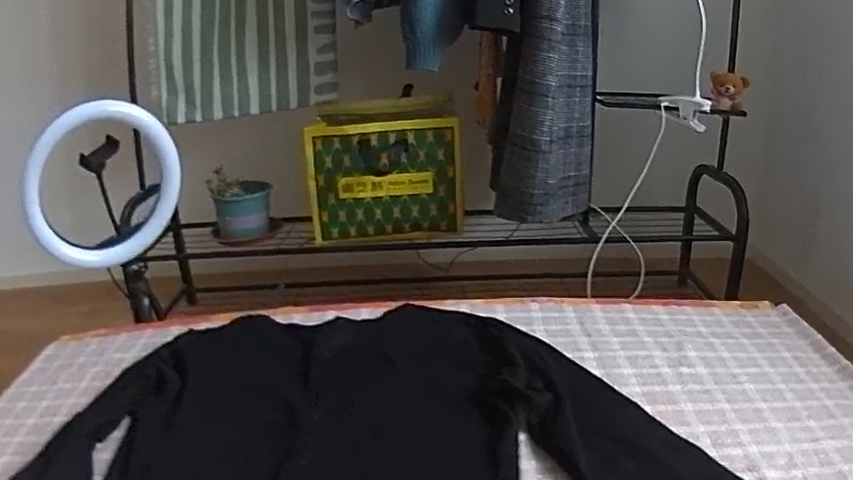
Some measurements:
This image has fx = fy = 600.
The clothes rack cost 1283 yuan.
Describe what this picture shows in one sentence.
A black long-sleeved top is spread out on a checked cloth in front of a dark metal rack holding hanging clothes, a potted plant, a green and yellow box or bag, and a small teddy bear, with a ring light on the left.

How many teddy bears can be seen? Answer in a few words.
One teddy bear

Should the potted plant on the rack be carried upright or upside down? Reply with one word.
Upright

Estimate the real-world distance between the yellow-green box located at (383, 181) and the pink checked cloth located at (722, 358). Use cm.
79.7

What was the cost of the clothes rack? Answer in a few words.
1283 yuan

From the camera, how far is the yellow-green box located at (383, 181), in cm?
121.6

